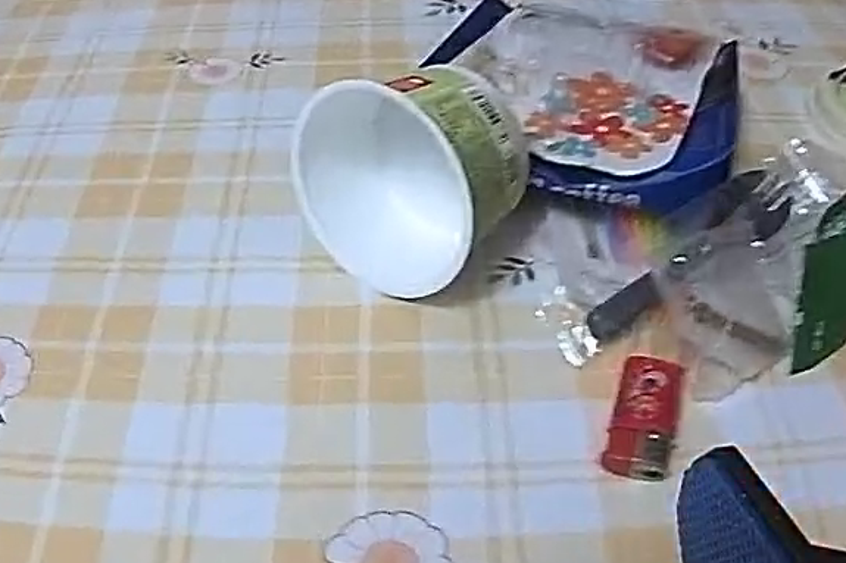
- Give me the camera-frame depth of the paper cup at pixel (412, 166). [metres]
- Approximately 0.345 metres.
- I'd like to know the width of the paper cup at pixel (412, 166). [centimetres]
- About 8.3 centimetres.
